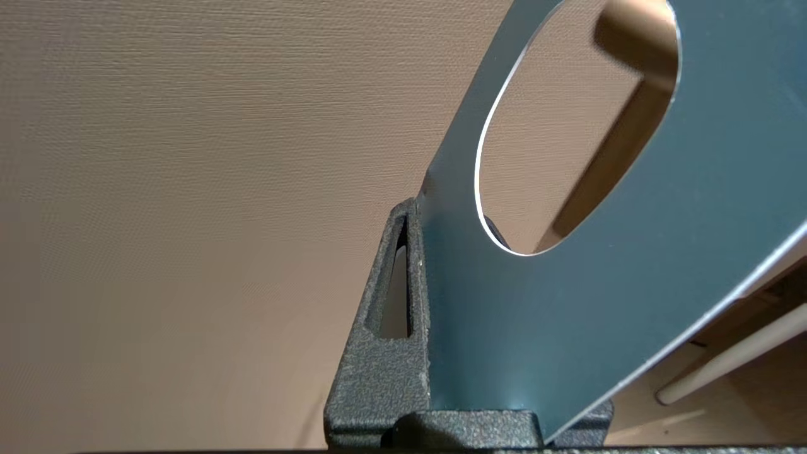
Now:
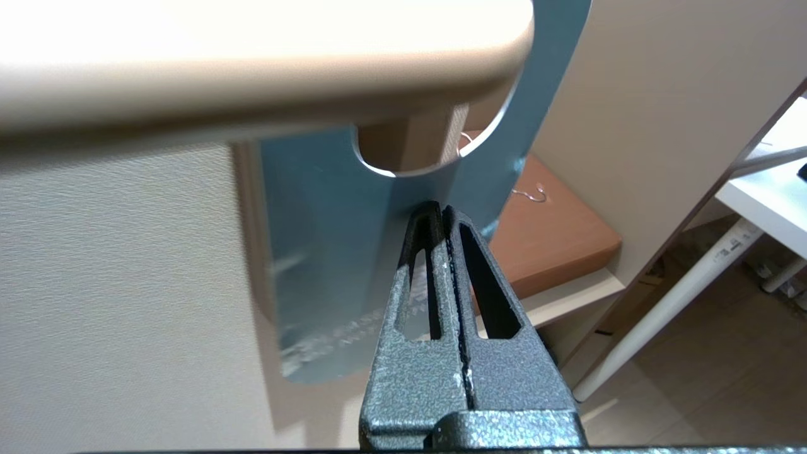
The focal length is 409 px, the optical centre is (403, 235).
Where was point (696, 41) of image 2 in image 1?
out of view
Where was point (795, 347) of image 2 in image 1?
out of view
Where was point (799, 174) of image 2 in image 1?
out of view
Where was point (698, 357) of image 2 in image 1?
[806, 389]
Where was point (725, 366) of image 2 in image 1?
out of view
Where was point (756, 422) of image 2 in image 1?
out of view
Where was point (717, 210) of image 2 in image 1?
out of view
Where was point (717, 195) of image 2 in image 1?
out of view
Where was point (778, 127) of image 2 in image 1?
out of view
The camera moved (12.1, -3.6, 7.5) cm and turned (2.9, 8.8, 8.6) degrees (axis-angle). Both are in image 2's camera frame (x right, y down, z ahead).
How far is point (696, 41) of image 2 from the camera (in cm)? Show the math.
Same point in image 1: out of view, so can't triangulate
Depth by eye ~ 64.0 cm
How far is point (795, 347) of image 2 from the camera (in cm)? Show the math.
Same point in image 1: out of view, so can't triangulate
Depth by eye ~ 136.5 cm
